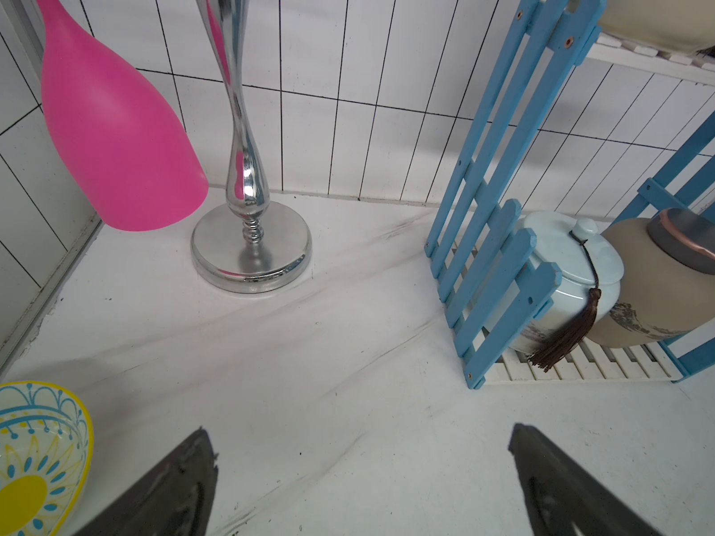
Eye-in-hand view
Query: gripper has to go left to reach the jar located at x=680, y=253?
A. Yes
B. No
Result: B
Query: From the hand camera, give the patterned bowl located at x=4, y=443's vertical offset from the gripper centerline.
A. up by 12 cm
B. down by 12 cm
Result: B
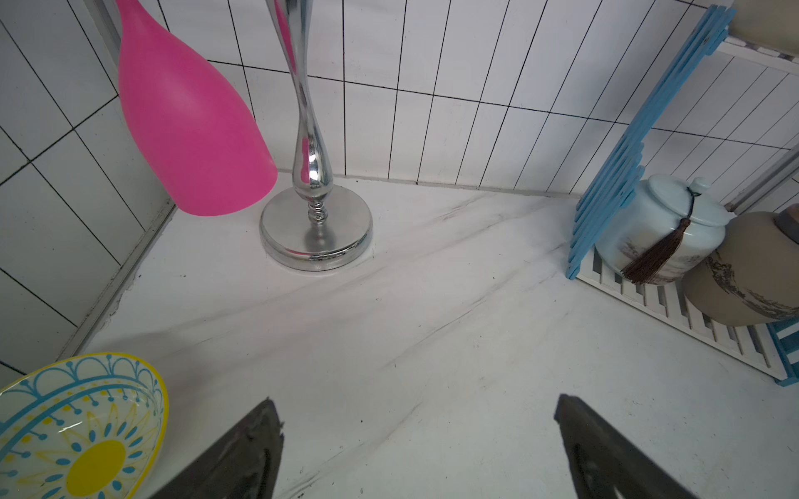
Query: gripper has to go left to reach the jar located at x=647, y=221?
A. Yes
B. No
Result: B
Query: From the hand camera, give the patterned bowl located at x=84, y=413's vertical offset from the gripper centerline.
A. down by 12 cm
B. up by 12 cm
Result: A
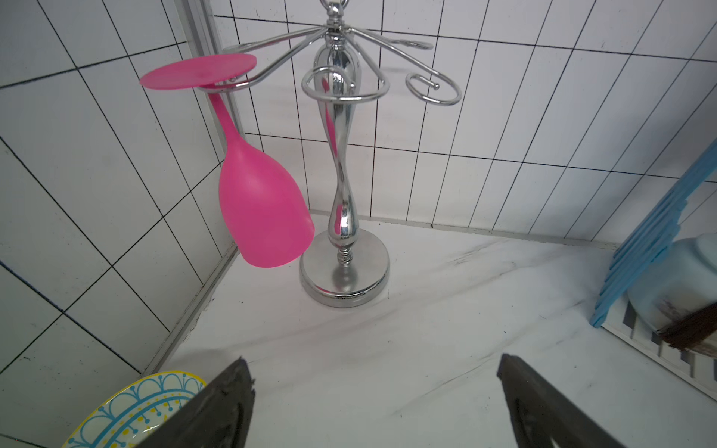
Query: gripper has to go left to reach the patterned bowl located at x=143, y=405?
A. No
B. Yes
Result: B
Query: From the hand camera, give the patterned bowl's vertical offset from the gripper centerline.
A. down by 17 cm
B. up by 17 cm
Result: A
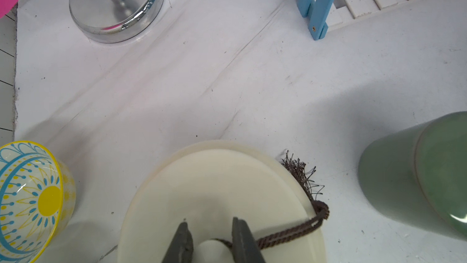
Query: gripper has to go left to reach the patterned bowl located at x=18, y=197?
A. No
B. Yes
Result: B
